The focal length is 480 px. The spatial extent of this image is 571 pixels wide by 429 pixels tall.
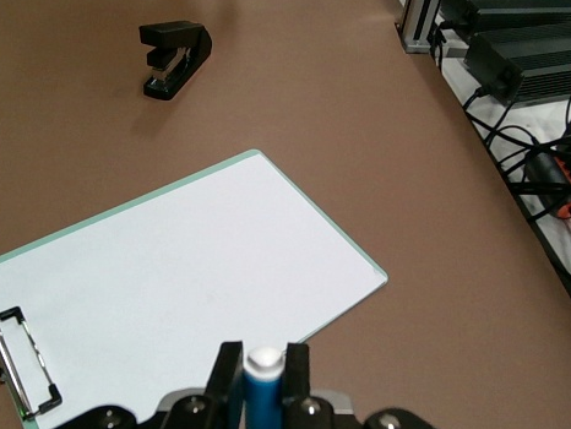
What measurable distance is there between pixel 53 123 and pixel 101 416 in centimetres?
52.4

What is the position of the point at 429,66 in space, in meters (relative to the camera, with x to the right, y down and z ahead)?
(0.222, -0.228, 0.718)

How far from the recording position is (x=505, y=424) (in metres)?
0.365

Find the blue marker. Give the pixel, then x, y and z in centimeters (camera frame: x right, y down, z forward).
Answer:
[261,422], at (-0.7, 6.4, 14.8)

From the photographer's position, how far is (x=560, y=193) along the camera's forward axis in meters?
0.500

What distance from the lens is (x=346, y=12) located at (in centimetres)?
81.6

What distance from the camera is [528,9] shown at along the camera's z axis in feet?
2.522

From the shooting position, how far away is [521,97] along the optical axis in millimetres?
657

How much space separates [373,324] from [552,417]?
156 mm

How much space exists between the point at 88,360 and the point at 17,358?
0.052 meters

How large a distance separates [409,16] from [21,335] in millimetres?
681

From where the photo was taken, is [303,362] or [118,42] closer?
[303,362]

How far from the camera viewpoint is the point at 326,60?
70.3 cm

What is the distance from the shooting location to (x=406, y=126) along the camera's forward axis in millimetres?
608

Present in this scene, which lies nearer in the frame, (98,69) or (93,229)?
(93,229)

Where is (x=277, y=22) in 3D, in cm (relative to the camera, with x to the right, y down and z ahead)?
(-1.3, -31.6, 77.1)

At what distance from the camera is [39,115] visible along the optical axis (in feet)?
1.855

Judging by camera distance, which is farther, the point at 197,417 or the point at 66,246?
the point at 66,246
